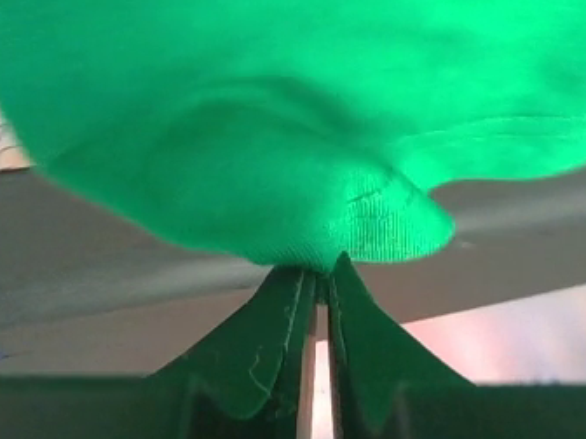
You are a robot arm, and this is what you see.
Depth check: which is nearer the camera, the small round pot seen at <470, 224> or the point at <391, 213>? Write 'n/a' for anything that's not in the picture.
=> n/a
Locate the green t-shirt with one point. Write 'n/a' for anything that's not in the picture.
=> <354, 18>
